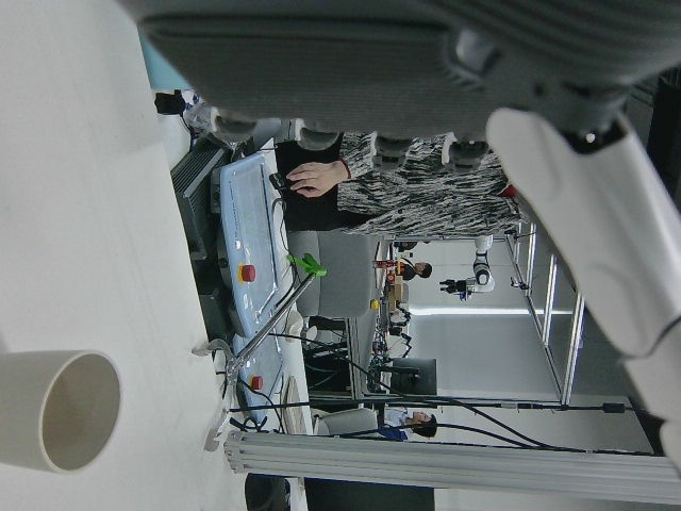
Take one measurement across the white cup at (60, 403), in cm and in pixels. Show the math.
Physical size: about 7.4 cm
Edge pixels: (60, 351), (60, 472)
Size in pixels = 472 - 351 = 121 px
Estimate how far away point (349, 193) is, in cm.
138.7
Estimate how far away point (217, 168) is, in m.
0.778
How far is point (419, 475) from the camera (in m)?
0.730
